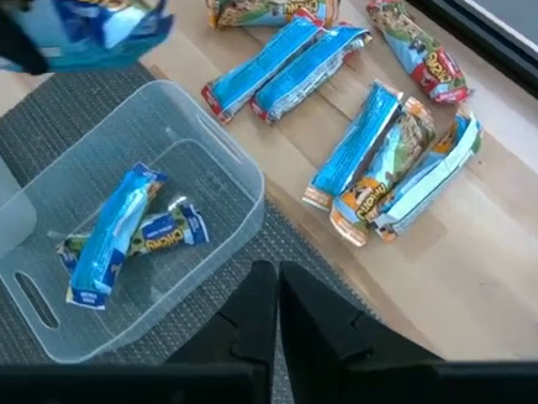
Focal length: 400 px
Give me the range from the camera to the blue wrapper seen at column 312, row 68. Roughly 366 mm.
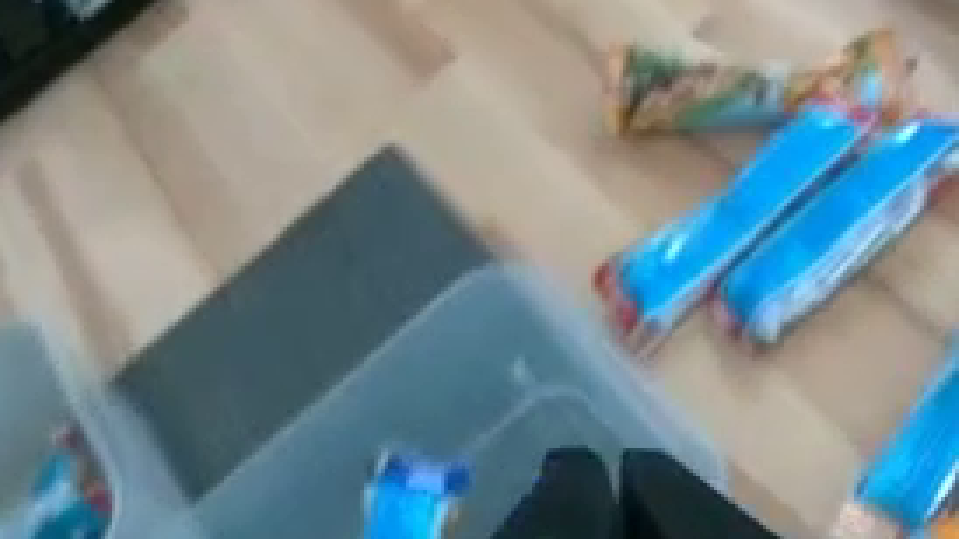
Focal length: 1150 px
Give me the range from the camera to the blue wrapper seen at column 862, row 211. Roughly 444 mm.
